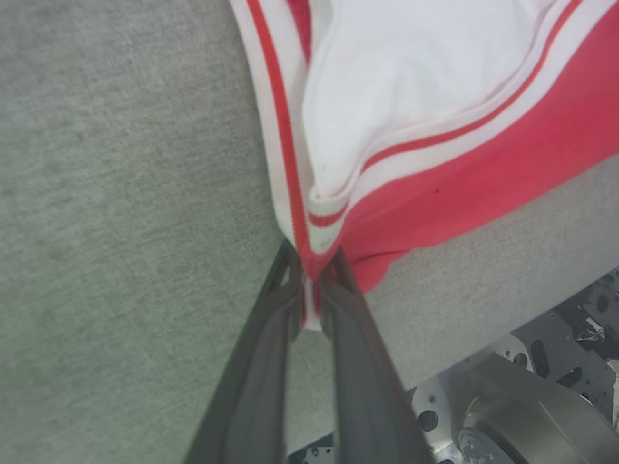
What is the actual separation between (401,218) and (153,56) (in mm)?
95

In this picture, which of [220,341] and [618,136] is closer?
[220,341]

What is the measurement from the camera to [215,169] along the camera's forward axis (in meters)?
0.10

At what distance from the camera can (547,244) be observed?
0.14 m

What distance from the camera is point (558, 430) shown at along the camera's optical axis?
269mm

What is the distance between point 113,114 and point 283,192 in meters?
0.05

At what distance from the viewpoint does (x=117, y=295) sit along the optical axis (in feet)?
0.33

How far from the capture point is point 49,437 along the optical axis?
0.10 m

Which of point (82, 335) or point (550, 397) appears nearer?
point (82, 335)

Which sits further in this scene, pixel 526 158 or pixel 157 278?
pixel 526 158

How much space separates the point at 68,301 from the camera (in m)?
0.10

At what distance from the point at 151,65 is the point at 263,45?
0.03 meters

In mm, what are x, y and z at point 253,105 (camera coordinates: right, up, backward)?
(-17, 40, -98)

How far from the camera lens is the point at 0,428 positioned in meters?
0.10

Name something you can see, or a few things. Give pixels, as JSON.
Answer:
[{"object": "garment", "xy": [427, 122]}]

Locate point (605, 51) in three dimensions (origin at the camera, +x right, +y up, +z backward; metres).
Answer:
(0.126, 0.077, -0.120)

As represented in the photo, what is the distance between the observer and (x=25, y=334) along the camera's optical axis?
96 mm

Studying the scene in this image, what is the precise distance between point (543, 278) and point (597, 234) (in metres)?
0.04
